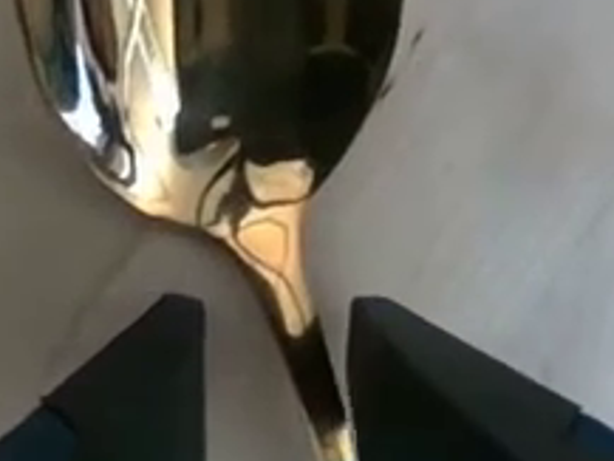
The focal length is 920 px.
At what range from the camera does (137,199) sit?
3.66 inches

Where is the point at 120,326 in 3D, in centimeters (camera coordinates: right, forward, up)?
(-2.0, 9.8, -1.0)

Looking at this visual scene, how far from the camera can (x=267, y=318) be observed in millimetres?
104

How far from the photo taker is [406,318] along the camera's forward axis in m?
0.099

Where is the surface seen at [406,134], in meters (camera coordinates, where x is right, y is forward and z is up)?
(0.011, 0.108, 0.011)

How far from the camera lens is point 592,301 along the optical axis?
12.1 cm

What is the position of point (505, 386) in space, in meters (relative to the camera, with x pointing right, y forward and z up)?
(0.016, 0.083, -0.013)

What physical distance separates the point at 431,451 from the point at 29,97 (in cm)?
5.1

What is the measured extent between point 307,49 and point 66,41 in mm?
24

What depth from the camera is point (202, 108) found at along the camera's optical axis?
0.296 feet

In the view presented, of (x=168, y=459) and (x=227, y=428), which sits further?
(x=227, y=428)

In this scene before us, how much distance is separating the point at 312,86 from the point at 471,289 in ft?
0.117

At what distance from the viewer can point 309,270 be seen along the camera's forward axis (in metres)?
0.106

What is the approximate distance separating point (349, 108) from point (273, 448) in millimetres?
40

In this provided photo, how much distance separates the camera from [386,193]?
0.354 ft

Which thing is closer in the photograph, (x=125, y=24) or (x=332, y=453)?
(x=125, y=24)

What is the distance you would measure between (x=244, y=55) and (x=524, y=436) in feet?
0.141

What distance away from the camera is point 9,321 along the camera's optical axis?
0.094 m

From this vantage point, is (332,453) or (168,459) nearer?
(168,459)

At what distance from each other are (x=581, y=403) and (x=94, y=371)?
0.067 meters

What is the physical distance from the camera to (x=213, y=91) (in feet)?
0.295
